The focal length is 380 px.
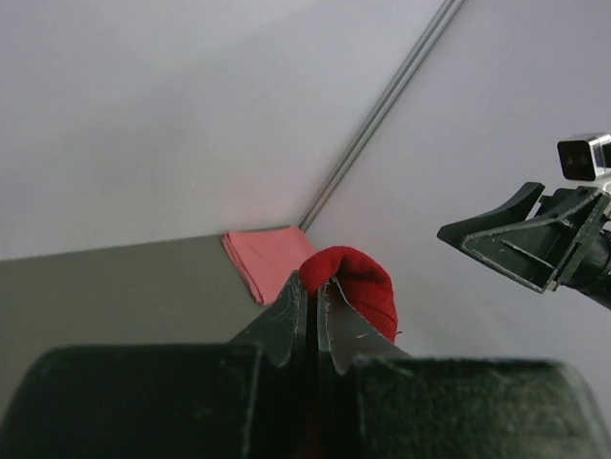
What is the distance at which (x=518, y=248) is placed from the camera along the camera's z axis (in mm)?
328

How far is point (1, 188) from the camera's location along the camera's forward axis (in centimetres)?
55.6

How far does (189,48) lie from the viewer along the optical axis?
1.868 feet

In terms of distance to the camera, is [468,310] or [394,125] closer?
[468,310]

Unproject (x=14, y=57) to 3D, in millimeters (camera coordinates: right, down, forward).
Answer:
(-348, -205, 451)

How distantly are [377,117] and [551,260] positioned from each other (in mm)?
701

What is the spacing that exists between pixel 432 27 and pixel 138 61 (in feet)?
2.100

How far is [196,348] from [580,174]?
431mm

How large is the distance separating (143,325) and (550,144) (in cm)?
84.4

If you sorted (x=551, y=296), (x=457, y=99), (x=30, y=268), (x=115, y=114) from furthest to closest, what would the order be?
(x=457, y=99)
(x=551, y=296)
(x=30, y=268)
(x=115, y=114)

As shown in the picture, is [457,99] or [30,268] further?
[457,99]

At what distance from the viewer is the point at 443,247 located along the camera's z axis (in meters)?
0.884

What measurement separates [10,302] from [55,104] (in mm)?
331

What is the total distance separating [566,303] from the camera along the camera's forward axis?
724mm

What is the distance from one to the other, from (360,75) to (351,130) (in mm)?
167

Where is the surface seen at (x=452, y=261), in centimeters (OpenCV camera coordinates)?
(34.3, 7.5, 87.2)

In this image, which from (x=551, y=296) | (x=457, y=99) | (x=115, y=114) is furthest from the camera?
(x=457, y=99)

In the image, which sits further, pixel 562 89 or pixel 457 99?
pixel 457 99

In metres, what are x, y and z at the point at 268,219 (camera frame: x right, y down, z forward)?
(-0.104, -0.028, 1.059)

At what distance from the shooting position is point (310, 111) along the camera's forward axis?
0.833 meters

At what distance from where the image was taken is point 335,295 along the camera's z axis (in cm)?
11.3

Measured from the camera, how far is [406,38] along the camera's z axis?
83.5cm

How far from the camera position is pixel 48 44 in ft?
1.513
